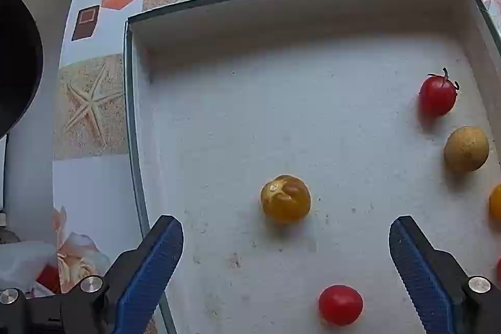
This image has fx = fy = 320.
Query: To centre the tan round fruit near column 467, row 150 in the photo, should the tan round fruit near column 467, row 150 be slid right or left, as seen from the camera?
Result: Left.
Query: Picture a shutter sliding up over the image from the bottom. Which gets covered first: the orange-yellow tomato near column 286, row 198 or the red stemmed tomato near column 437, row 94?
Result: The orange-yellow tomato.
Query: Which side of the red stemmed tomato near column 437, row 94 do I nudge, left or right, so it ends up closer to the middle of the image?
Result: Right.
Query: For someone facing the lens head-on, which arm, left or right, would have to reach across their body to touch the tan round fruit near column 467, row 150?
Result: Right.
